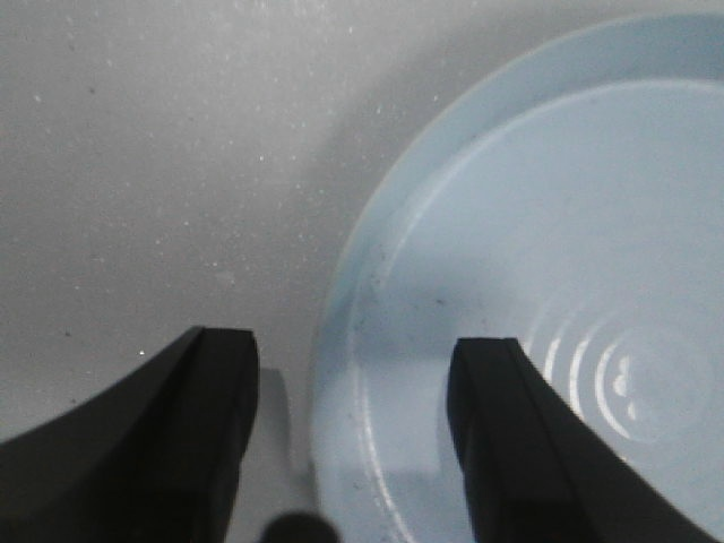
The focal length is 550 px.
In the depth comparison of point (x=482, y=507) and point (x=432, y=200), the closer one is point (x=482, y=507).
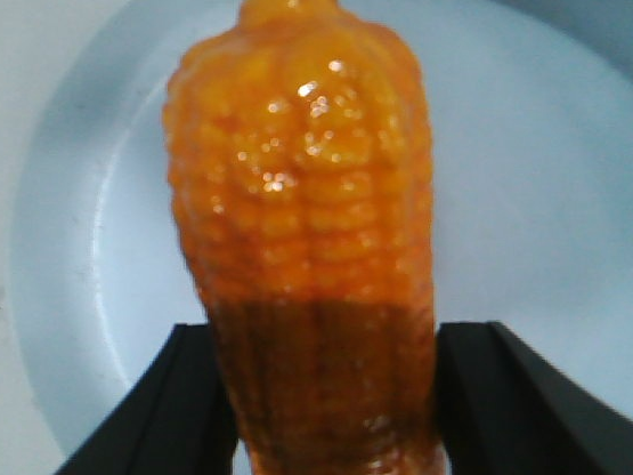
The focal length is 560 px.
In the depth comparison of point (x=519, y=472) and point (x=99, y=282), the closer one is point (x=519, y=472).
